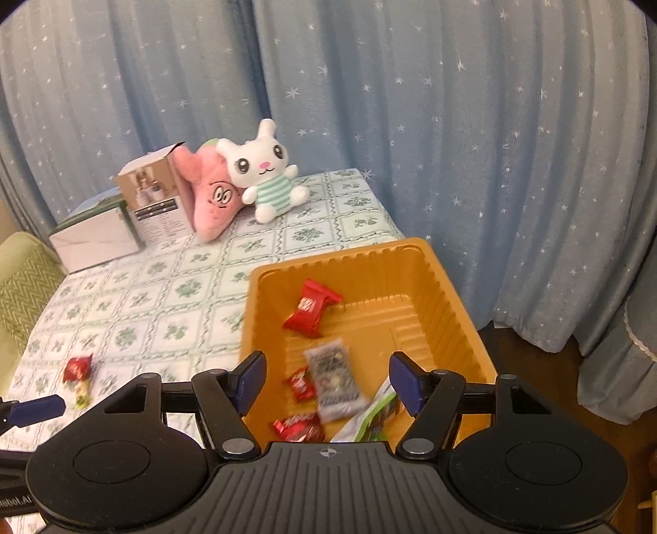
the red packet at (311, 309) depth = 34.6 centimeters
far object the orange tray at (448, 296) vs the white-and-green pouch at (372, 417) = the orange tray
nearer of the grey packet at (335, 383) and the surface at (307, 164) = the grey packet at (335, 383)
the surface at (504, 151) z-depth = 66.5 centimeters
